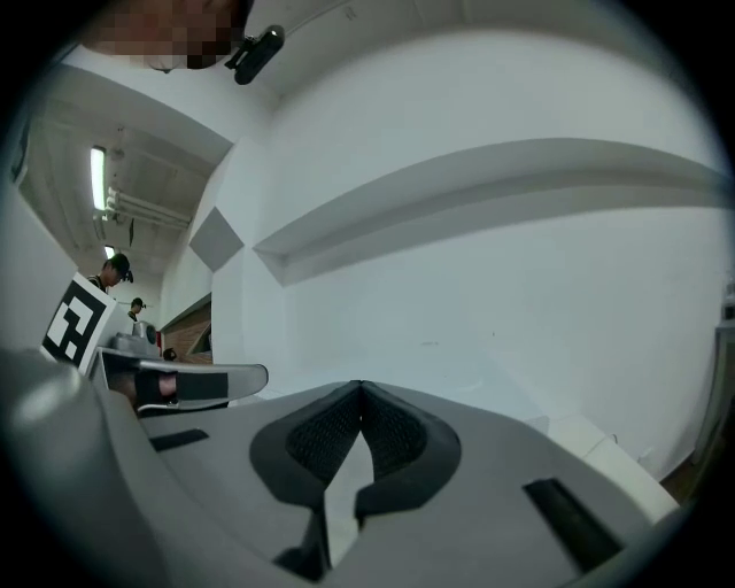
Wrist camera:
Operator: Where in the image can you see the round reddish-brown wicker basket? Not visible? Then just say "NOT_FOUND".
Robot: NOT_FOUND
Operator: How far from the camera would you say the surface at [462, 147] is, in cm? Number only.
Robot: 31.5
Operator: Camera-to-surface at [309, 262] range, in cm? Number only.
Robot: 69.2
Operator: Locate the long white ledge with one point. Not visible? Then just say "NOT_FOUND".
Robot: [494, 190]
